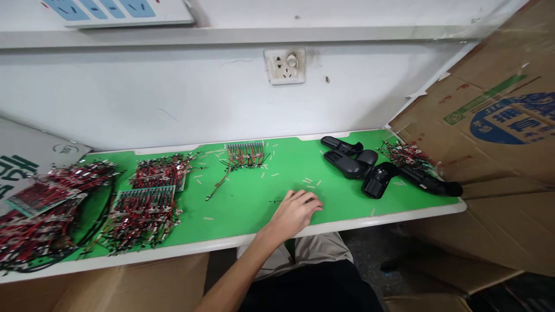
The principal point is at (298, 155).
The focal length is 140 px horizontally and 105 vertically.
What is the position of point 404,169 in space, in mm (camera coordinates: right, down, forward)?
(301, 54, 391)

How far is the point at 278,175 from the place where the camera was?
40.3 cm

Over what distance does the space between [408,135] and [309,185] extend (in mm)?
416

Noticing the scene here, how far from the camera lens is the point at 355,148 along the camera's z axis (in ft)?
1.473

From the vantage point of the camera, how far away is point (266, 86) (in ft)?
1.127

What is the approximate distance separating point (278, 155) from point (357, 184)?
26.6cm

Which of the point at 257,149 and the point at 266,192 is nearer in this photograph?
the point at 266,192

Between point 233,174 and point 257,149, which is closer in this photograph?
point 233,174

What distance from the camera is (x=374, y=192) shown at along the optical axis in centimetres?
34.2

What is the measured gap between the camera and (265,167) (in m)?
0.417

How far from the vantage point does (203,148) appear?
1.531 ft

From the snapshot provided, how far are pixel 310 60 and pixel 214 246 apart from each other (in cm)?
56.8

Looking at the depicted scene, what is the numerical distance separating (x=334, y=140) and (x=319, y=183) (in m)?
0.198

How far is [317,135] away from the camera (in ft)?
1.664

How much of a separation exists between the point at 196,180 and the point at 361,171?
47.3cm

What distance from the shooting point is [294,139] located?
0.501 metres

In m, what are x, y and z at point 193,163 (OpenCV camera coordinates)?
(-0.328, 0.034, 0.427)

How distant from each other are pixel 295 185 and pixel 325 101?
34.4 centimetres

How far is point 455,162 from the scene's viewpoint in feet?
1.206

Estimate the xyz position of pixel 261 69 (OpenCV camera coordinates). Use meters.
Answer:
(-0.083, -0.254, 0.307)
